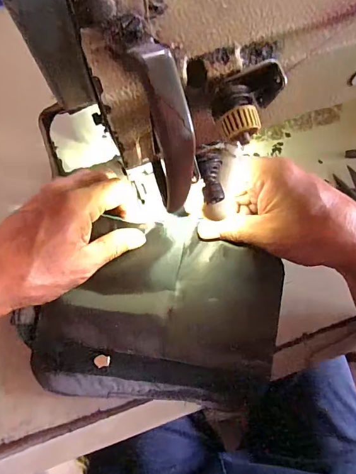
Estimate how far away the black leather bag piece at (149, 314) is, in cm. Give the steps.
Edges: (11, 317), (279, 316)
True size ≈ 21.5 cm
Size in pixels = √((279 - 11)² + (317 - 316)²) = 268 px
Focal length ≈ 380 px
Distance = focal length · true size / size in pixels = 380 · 21.5 / 268 = 30.5 cm
